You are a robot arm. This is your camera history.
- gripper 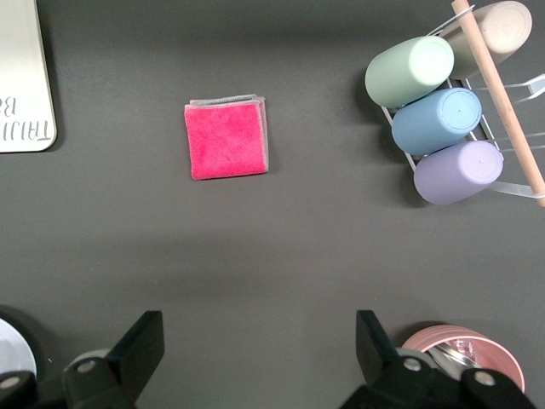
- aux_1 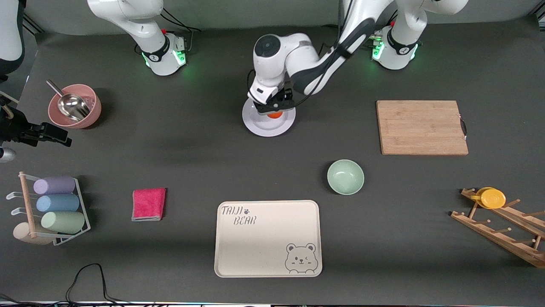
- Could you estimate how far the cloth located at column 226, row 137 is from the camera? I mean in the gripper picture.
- 50.6 cm.
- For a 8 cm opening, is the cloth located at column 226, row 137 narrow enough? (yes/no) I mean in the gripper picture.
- No.
